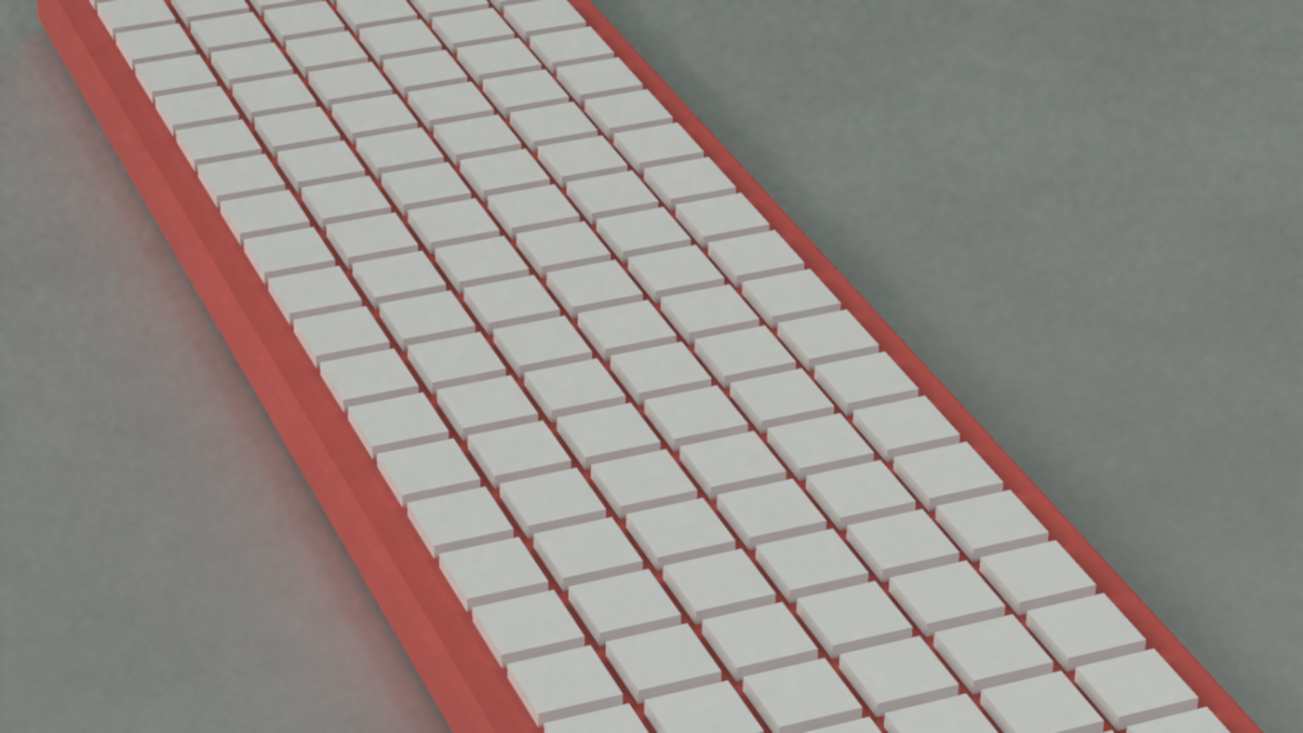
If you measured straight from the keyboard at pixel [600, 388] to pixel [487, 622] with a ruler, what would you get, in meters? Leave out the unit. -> 0.086
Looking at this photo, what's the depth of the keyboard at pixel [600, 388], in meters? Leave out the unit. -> 0.690
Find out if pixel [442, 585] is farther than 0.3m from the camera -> Yes
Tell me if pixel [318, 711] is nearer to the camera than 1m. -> Yes
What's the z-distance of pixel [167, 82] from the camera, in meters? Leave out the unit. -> 0.811
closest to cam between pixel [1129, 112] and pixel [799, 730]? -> pixel [799, 730]
